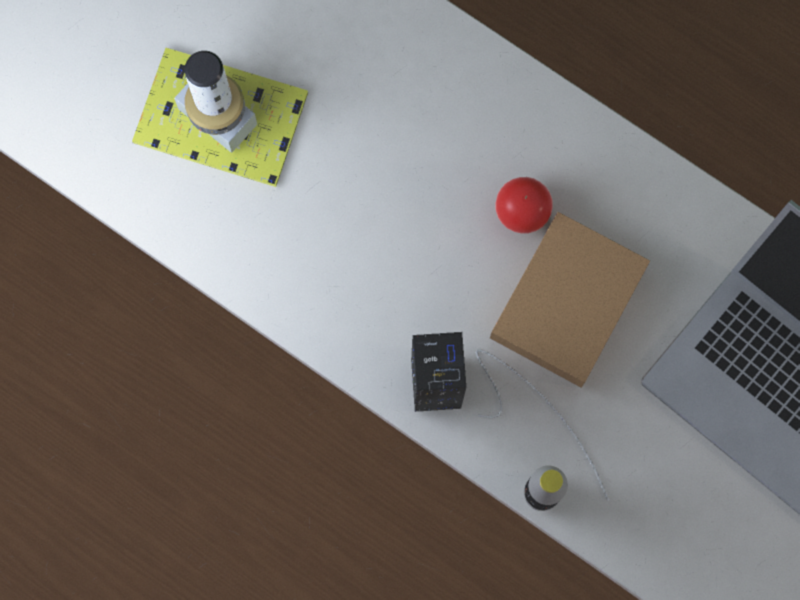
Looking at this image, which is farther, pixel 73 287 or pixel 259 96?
pixel 73 287

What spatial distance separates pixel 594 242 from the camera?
101.25 inches

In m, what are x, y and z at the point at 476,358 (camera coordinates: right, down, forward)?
(0.111, 0.085, 2.587)

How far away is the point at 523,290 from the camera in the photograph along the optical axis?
255.7 centimetres

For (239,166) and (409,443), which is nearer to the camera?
(239,166)

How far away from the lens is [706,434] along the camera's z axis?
8.378 ft

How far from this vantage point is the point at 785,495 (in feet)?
8.32

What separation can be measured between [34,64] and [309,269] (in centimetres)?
52.1

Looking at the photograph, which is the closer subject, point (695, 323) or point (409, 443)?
point (695, 323)

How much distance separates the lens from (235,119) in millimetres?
2559

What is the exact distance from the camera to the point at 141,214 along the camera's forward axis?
2630 mm

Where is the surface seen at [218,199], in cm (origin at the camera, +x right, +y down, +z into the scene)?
(-26.8, -14.8, 263.5)

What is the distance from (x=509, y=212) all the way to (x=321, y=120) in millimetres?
323

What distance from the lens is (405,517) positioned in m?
3.29

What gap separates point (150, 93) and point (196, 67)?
9.65 inches

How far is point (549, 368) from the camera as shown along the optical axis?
256.8 cm

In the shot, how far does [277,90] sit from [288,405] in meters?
0.84
